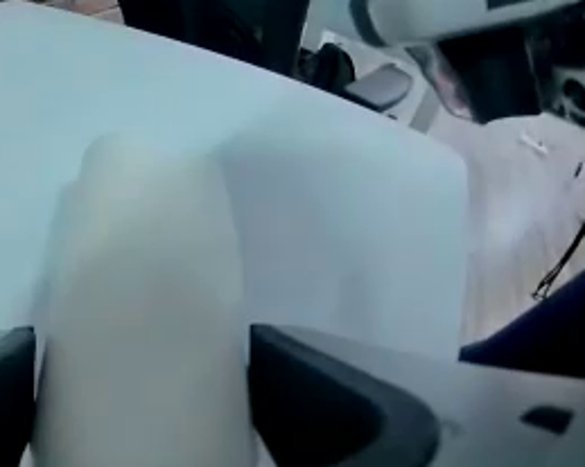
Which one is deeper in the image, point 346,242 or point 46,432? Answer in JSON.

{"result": "point 346,242"}

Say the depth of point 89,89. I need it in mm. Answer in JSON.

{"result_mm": 204}

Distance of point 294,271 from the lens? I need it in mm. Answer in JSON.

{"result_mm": 156}

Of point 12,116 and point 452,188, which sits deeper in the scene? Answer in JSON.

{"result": "point 452,188"}

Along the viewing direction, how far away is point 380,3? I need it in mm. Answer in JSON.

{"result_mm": 102}

